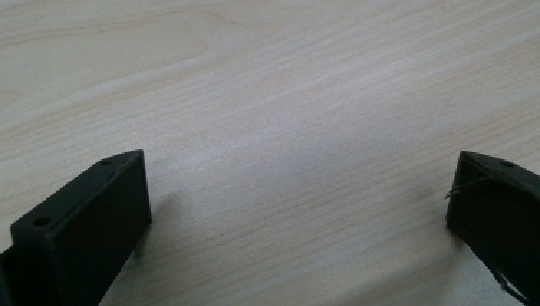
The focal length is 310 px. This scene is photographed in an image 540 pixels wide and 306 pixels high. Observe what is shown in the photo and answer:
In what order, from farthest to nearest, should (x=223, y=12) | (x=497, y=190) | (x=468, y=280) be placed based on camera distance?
(x=223, y=12) > (x=468, y=280) > (x=497, y=190)

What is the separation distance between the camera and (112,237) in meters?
0.072

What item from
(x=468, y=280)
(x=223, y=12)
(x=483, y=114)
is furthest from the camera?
(x=223, y=12)

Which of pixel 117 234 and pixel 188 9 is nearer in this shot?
pixel 117 234

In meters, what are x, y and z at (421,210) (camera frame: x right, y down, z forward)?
(0.051, 0.019, 0.104)

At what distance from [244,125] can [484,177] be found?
76mm

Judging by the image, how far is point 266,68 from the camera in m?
0.126

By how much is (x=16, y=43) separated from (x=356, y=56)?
146 millimetres

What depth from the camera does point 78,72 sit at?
12.7 centimetres

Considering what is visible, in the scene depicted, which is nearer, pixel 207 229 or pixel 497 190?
pixel 497 190

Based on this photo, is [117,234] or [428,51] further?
[428,51]

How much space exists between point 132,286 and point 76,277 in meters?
0.038

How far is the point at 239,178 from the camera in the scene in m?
0.108

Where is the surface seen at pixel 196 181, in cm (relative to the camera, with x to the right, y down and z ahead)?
(-2.6, 1.0, 10.8)

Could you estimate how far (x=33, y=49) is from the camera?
13.2 centimetres

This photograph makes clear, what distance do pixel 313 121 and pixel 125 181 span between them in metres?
0.068

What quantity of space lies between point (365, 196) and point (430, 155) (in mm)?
29

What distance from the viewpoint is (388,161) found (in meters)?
0.111

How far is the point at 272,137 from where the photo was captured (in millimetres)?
114

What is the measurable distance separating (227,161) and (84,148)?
0.174ft

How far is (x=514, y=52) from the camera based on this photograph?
0.422ft

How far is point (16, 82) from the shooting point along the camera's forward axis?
12.5cm

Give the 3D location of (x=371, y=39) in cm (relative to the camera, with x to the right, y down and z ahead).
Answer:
(4.3, -4.9, 13.2)
